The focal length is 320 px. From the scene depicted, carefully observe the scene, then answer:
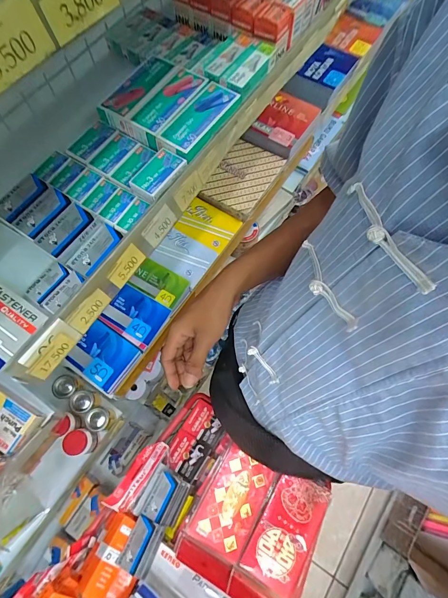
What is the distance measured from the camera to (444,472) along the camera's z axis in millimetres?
215

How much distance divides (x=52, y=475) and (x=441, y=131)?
0.94 m

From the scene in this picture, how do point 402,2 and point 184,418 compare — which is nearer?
point 184,418

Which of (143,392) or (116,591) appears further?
(143,392)

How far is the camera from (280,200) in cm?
114.3

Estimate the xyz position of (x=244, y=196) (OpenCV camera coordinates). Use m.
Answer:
(0.050, -0.254, 0.794)

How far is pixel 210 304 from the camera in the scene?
1.270 feet

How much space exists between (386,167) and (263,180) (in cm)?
63.9

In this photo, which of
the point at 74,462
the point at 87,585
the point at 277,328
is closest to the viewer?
the point at 277,328

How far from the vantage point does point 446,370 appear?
19.7 centimetres

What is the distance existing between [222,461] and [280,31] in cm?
70.1

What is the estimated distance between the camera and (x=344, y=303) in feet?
0.83

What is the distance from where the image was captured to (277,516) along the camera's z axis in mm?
547

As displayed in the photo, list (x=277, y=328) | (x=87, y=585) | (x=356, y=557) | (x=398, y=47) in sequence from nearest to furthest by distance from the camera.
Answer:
(x=398, y=47) < (x=277, y=328) < (x=87, y=585) < (x=356, y=557)

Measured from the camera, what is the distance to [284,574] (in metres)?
0.52

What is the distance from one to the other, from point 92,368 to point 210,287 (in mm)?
398

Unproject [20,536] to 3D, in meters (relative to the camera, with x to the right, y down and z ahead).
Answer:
(-0.474, 0.554, 0.747)

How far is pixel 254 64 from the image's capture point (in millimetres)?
453

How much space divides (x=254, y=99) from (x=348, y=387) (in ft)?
1.34

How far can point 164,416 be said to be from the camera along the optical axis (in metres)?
1.20

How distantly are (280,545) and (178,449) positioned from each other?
0.23m

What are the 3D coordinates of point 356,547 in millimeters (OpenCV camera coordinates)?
(501, 941, 1214)

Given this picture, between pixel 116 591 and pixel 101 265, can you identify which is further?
pixel 116 591
